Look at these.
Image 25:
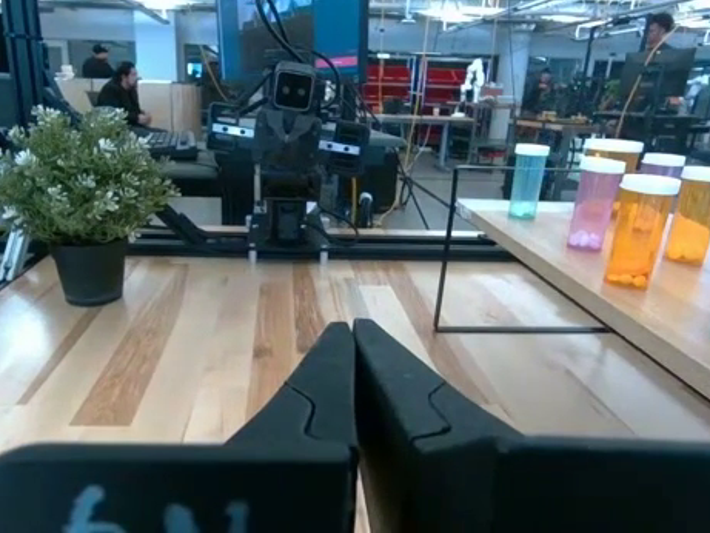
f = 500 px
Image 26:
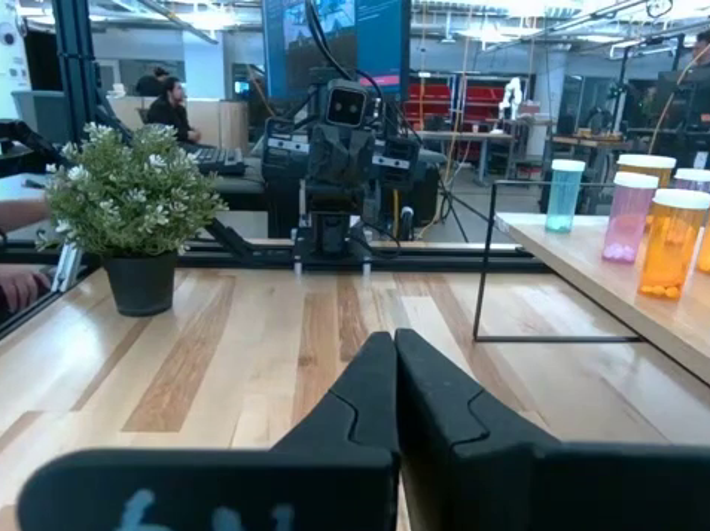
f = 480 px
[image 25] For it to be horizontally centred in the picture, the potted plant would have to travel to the right.
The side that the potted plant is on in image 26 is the left.
